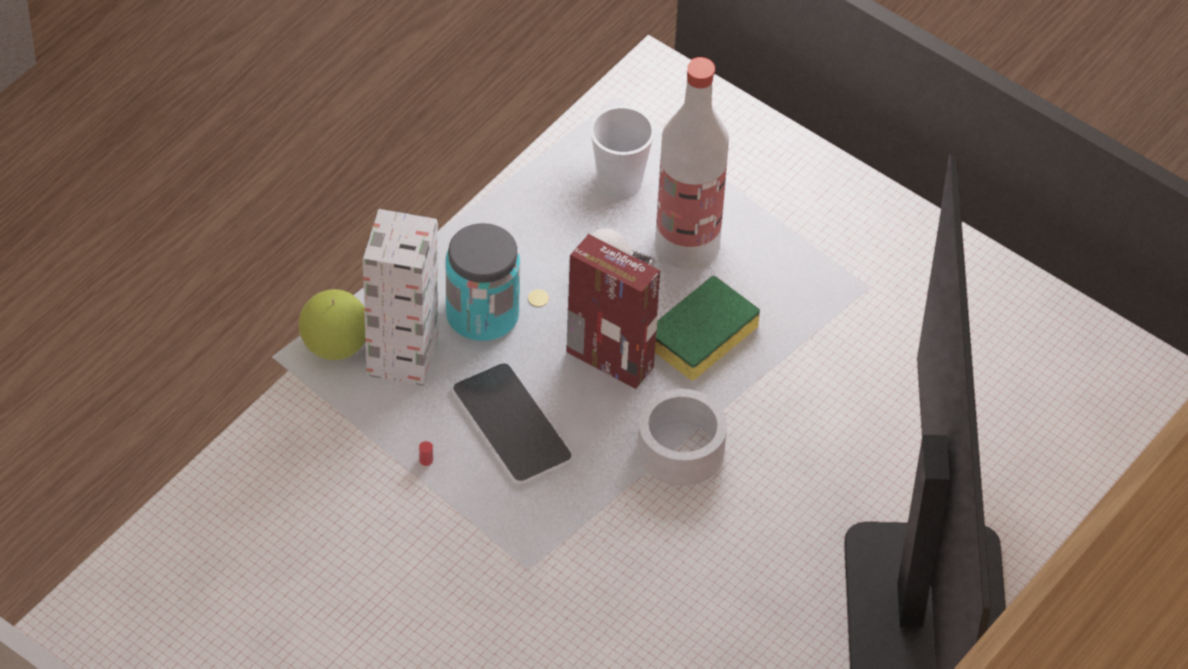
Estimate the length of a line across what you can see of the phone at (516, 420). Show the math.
True span: about 7.6 cm
Opposite edges: (485, 442), (539, 405)
Span in the image = sqrt((539 - 485)^2 + (442 - 405)^2) = 65 px
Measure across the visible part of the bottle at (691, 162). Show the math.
True span: about 7.4 cm
Opposite edges: (660, 161), (726, 165)
Span in the image = sqrt((726 - 660)^2 + (165 - 161)^2) = 66 px
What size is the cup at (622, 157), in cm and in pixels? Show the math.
True span: about 10.6 cm
Opposite edges: (622, 106), (622, 198)
Span in the image = 198 - 106 = 92 px
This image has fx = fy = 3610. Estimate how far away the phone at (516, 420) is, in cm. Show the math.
Depth = focal length * true span / span in the image = 3610 * 7.6 / 65 = 422.1 cm
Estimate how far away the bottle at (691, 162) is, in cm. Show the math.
Depth = focal length * true span / span in the image = 3610 * 7.4 / 66 = 404.8 cm
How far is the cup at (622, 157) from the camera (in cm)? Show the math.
Depth = focal length * true span / span in the image = 3610 * 10.6 / 92 = 415.9 cm
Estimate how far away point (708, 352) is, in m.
4.03
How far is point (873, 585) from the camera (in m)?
3.86
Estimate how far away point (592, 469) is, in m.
3.96
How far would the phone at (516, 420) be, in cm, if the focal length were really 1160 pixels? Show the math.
Depth = focal length * true span / span in the image = 1160 * 7.6 / 65 = 135.6 cm
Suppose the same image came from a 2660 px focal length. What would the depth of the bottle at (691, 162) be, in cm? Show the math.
Depth = focal length * true span / span in the image = 2660 * 7.4 / 66 = 298.2 cm
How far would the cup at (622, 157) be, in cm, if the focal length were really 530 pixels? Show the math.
Depth = focal length * true span / span in the image = 530 * 10.6 / 92 = 61.1 cm
